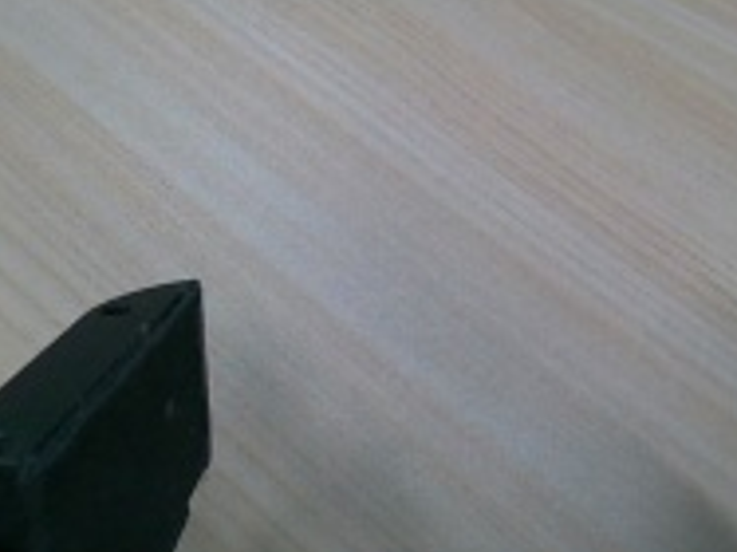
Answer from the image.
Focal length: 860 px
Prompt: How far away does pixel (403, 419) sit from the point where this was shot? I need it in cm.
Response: 12.3 cm.

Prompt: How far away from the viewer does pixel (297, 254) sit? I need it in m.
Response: 0.137 m.

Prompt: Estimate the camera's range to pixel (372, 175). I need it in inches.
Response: 5.7 in.

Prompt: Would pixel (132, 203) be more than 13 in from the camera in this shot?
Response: No.

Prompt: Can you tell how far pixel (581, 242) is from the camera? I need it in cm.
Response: 13.8 cm.

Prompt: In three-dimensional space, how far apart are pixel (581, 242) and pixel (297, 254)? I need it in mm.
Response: 46 mm.

